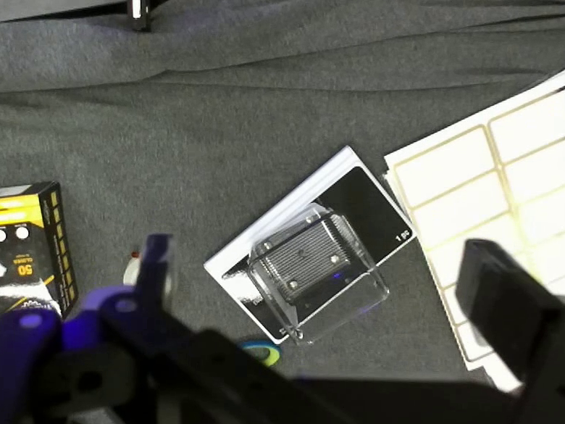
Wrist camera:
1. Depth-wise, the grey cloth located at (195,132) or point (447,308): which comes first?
The grey cloth located at (195,132) sits closer.
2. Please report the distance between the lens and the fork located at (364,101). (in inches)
The camera can't see the fork from here.
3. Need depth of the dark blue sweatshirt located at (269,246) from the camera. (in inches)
I don't see the dark blue sweatshirt anywhere in the frame.
